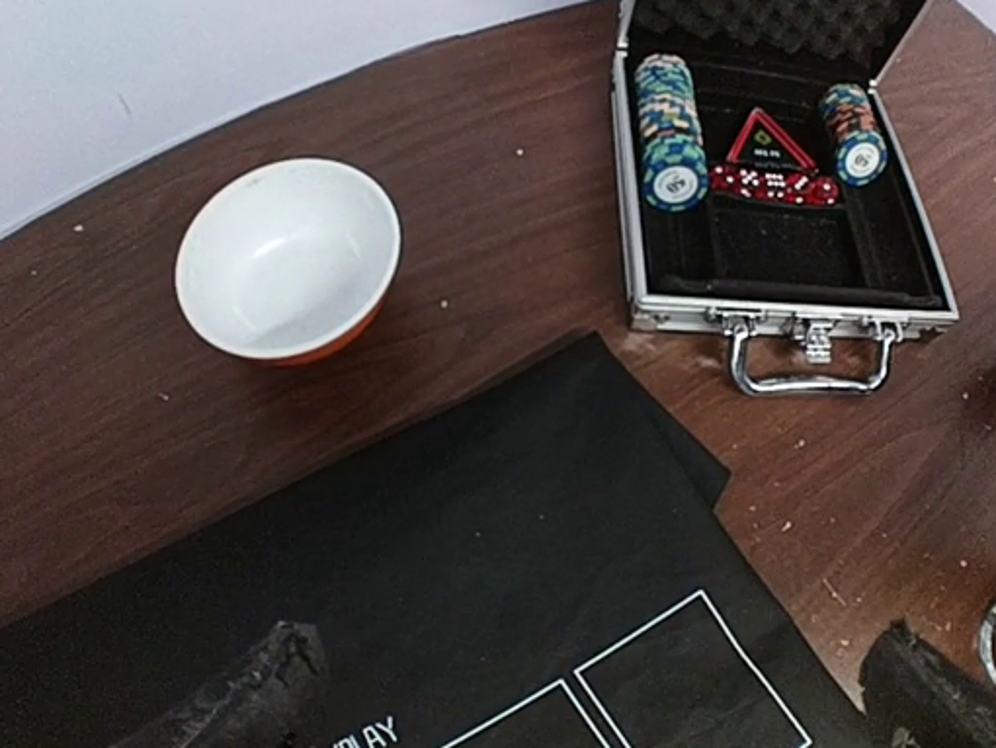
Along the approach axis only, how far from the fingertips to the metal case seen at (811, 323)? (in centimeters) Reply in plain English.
Moving straight along its axis, the tool tip reaches the level of the metal case seen at (811, 323) after 26 cm.

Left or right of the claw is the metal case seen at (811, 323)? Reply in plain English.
To line up with the metal case seen at (811, 323), the gripper must shift right.

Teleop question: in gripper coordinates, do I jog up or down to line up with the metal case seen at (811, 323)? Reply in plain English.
In the end effector's frame, pointing straight at the metal case seen at (811, 323) requires the gripper to move down.

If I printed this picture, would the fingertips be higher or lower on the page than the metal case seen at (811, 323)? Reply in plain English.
The fingertips are lower in the picture.

